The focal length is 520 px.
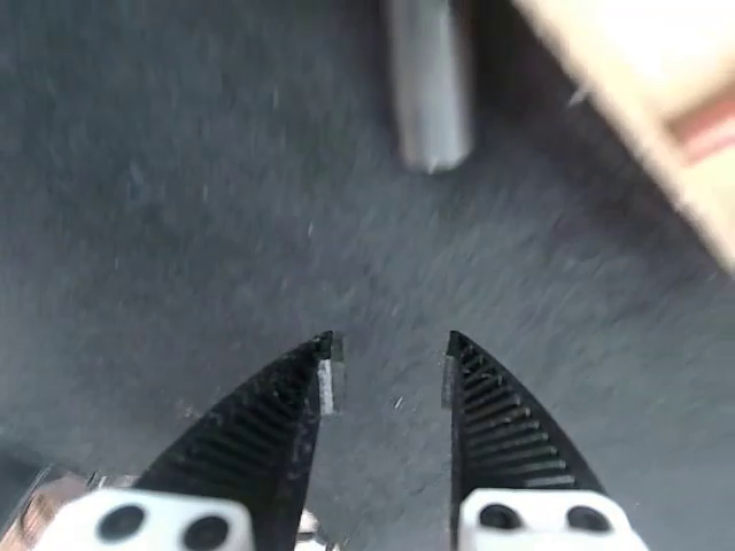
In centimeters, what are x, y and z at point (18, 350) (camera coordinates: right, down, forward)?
(-12.6, 3.0, 19.2)

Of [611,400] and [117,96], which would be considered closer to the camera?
[117,96]

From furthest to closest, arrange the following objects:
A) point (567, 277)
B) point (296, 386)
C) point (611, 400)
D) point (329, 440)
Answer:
point (329, 440) → point (611, 400) → point (567, 277) → point (296, 386)

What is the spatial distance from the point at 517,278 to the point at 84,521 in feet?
0.382

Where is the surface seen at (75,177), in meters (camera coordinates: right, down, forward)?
(-0.080, -0.025, 0.146)

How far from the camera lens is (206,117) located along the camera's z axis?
132mm

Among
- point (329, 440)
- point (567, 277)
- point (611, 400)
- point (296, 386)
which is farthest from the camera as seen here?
point (329, 440)

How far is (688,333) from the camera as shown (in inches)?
5.96

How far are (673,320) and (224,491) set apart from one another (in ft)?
0.429

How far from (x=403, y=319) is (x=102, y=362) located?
0.113 meters

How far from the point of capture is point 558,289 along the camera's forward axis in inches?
5.84

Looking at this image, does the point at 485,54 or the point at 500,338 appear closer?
the point at 485,54

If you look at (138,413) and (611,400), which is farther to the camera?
(138,413)

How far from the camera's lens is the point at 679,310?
14.7 centimetres

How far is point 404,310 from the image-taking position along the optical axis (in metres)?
0.160

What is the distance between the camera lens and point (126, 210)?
0.495 ft

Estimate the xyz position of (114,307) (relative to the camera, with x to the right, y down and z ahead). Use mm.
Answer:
(-82, 13, 174)

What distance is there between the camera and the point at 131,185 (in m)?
0.146

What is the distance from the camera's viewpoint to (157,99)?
130 millimetres

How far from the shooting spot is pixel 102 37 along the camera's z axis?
0.123 m

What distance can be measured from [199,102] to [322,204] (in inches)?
1.57

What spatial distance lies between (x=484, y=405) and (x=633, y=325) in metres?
0.077
